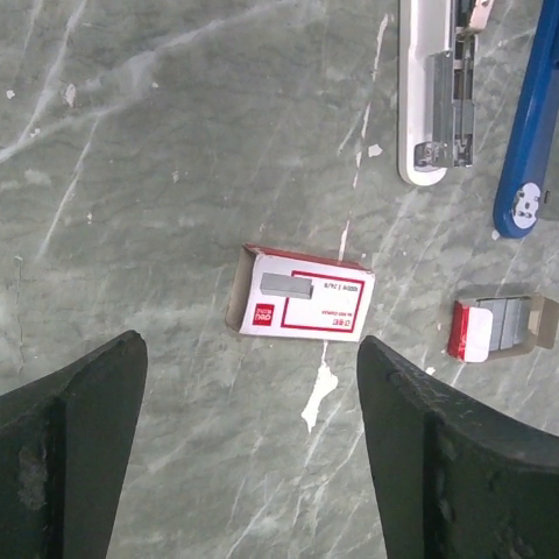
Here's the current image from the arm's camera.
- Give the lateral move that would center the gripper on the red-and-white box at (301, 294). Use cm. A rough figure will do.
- 2cm right
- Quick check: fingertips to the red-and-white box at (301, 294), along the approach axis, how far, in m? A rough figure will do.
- 0.06m
